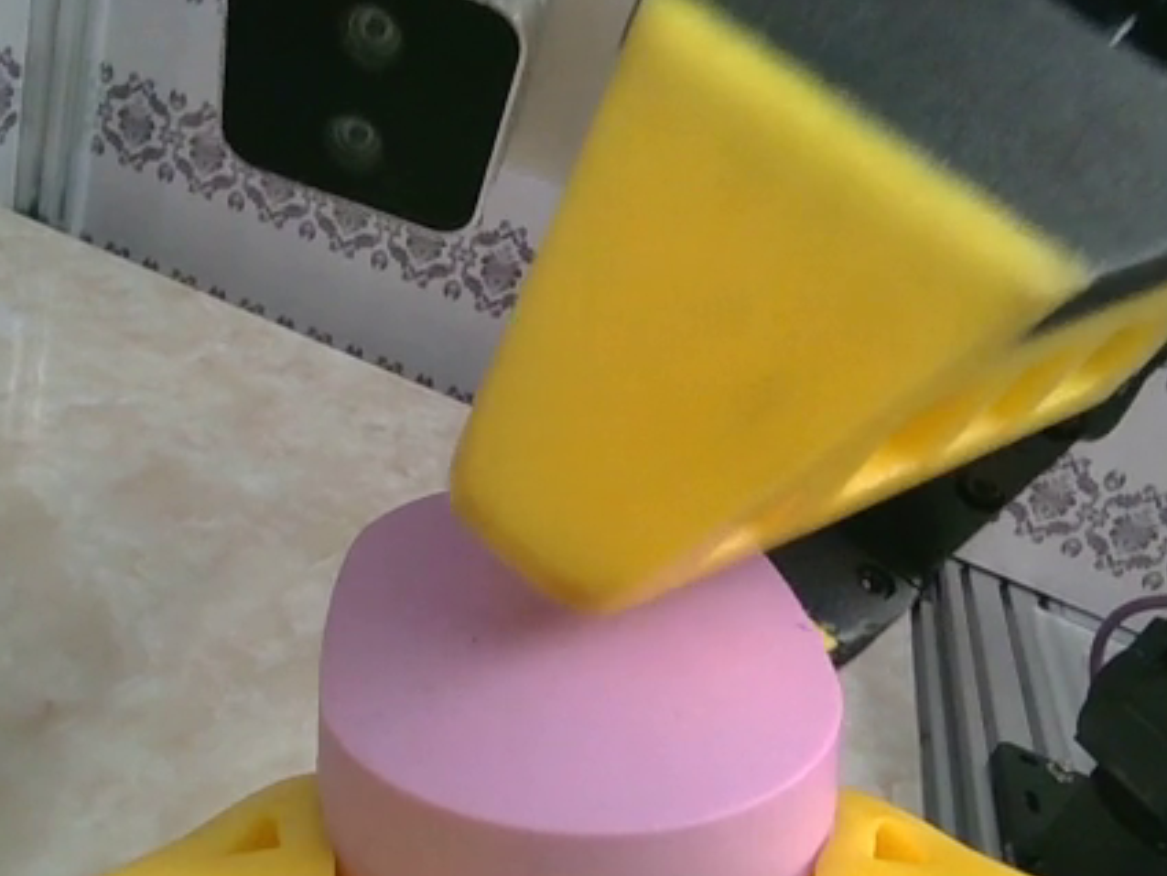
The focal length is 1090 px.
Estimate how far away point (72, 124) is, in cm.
80.3
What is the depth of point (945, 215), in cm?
6.3
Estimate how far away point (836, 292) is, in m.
0.07
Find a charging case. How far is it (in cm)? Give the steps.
Pixel: (578, 759)
Endpoints: (319, 748), (822, 851)
Size in the image = √((822 - 319)² + (851 - 748)²) = 513 px
True size ≈ 3.5 cm
Depth = focal length · true size / size in the image = 1090 · 3.5 / 513 = 7.4 cm
